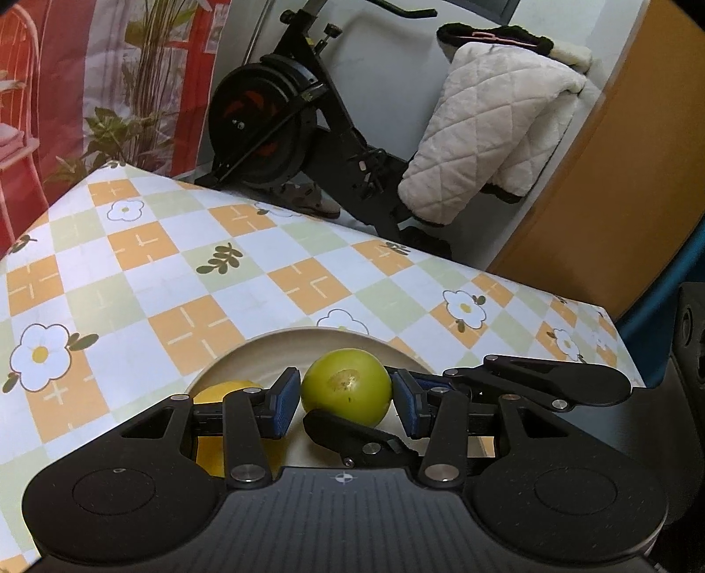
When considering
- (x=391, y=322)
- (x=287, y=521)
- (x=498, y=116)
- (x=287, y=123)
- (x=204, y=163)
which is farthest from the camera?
(x=204, y=163)

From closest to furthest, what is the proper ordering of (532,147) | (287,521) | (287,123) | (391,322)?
(287,521), (391,322), (532,147), (287,123)

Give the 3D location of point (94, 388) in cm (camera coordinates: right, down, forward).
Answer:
(-15.7, 5.7, 15.7)

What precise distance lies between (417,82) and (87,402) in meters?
1.23

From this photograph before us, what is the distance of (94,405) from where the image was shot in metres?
0.15

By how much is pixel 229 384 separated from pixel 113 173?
33.7 cm

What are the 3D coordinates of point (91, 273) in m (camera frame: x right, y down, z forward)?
(-0.204, -0.020, 0.209)

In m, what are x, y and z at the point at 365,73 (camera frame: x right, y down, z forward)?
(0.078, -0.831, 1.013)

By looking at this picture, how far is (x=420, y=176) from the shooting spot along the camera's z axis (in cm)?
68.8

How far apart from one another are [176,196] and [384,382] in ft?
0.97

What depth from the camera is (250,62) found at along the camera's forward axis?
1.04 metres

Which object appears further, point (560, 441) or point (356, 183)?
point (356, 183)

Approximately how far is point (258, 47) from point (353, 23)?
39.4cm

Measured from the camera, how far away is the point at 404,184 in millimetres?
724

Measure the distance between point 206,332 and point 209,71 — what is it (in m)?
0.81

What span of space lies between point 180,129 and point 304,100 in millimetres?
371

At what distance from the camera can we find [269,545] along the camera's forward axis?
4.0cm

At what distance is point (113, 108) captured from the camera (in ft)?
1.65

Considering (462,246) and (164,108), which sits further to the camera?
(462,246)

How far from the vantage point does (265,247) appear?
30.2cm

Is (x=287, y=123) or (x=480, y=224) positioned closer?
(x=287, y=123)

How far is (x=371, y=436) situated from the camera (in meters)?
0.12

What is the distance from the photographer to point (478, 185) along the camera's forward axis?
659 millimetres
